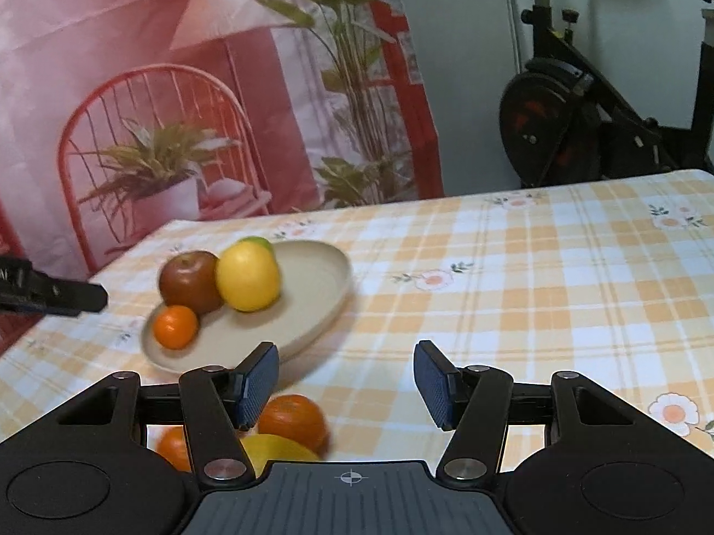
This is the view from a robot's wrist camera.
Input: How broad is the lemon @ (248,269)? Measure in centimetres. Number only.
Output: 5.5
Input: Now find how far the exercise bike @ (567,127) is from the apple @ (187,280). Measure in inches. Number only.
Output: 46.7
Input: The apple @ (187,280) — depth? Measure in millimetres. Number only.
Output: 345
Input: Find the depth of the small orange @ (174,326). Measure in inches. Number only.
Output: 12.6
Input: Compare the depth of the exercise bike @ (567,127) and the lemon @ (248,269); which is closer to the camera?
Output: lemon
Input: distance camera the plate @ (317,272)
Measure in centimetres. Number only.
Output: 37.3
